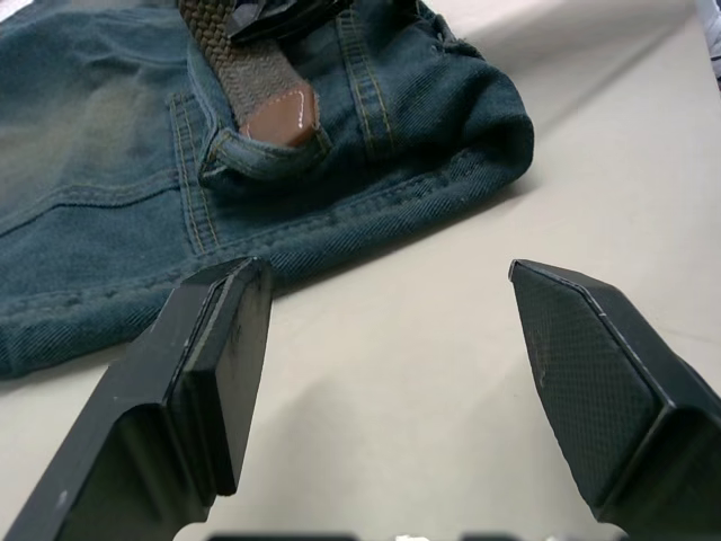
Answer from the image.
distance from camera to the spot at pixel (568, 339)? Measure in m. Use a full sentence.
In this image, the depth of the spot at pixel (568, 339) is roughly 0.073 m.
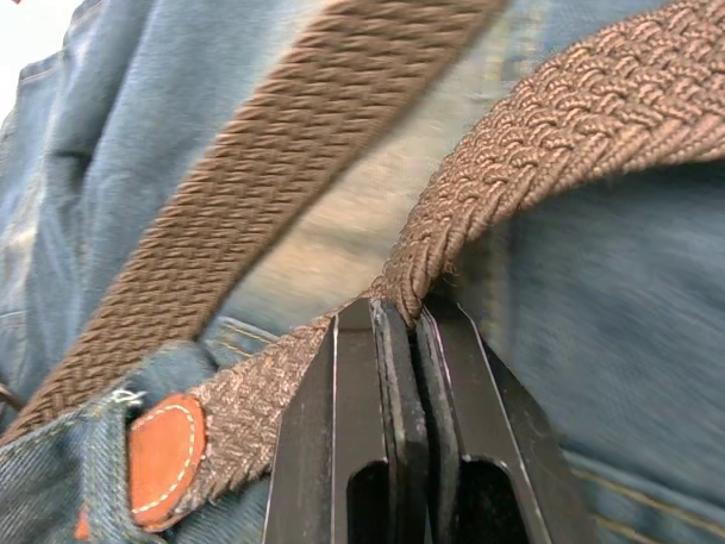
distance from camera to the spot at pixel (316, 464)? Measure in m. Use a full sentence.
In this image, the depth of the spot at pixel (316, 464) is roughly 0.057 m.
